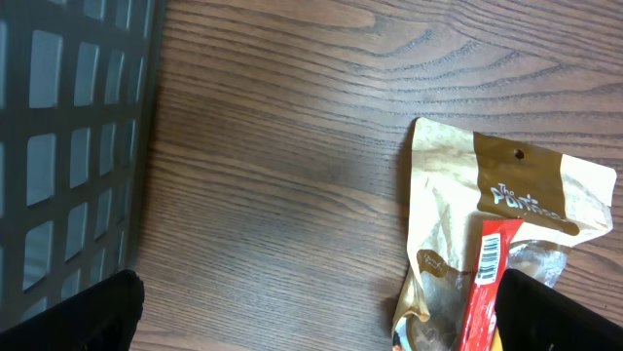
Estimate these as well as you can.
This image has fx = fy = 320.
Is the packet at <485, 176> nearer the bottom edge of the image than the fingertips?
no

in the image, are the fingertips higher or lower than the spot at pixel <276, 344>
higher

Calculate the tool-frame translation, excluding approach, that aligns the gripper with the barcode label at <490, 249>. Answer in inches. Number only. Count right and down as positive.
4.5, 2.2

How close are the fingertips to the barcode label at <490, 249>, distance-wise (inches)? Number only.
6.1

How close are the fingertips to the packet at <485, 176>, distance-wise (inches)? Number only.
6.5

